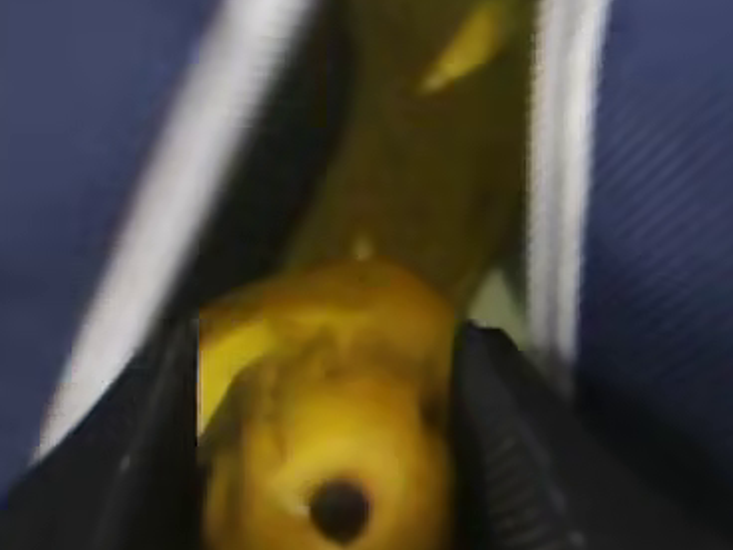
Input: Is the distance from the camera to pixel (608, 182) greater than the distance to pixel (108, 541)?
Output: yes
Input: Tell me the distance between the camera and pixel (694, 299).
Output: It's 3.9 inches away.
Input: So is the pear at (321, 513) further from the camera than 2.3 inches, would you say?
Output: yes
Input: How far off is pixel (674, 413) from whoever took this picture?
Output: Close to 4.0 inches.
Input: Distance of pixel (204, 361) from the lens?
Output: Close to 4.3 inches.
